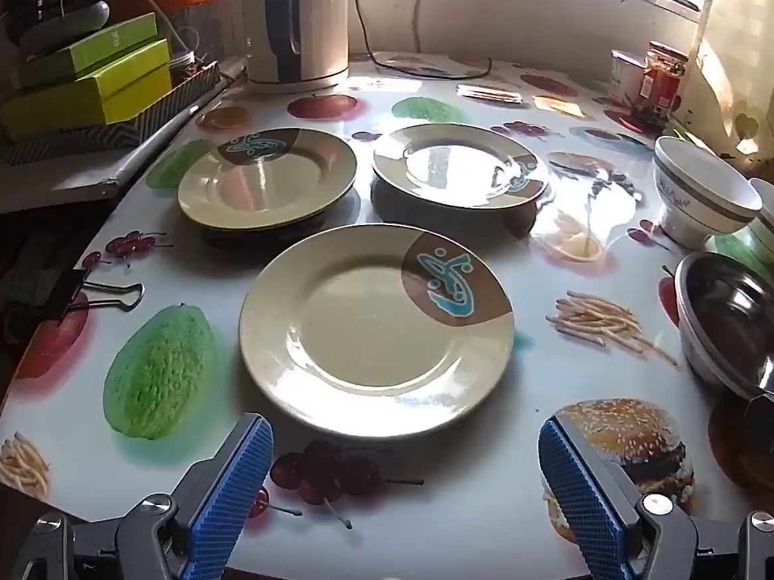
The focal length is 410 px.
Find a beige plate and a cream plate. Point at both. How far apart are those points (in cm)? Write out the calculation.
Beige plate: pixel (376, 331), depth ≈ 22.4 cm
Cream plate: pixel (451, 165), depth ≈ 33.6 cm
Gap across the image ≈ 14.7 cm
Depth gap = 33.6 − 22.4 = 11.2 cm
Straight-line distance = √(gap across the image² + depth gap²) = √(14.7² + 11.2²) = 18.5 cm
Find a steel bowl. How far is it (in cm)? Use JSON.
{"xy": [741, 341], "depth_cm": 23.0}
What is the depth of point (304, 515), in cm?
16.0
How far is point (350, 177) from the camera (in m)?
0.297
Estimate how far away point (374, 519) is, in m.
0.161
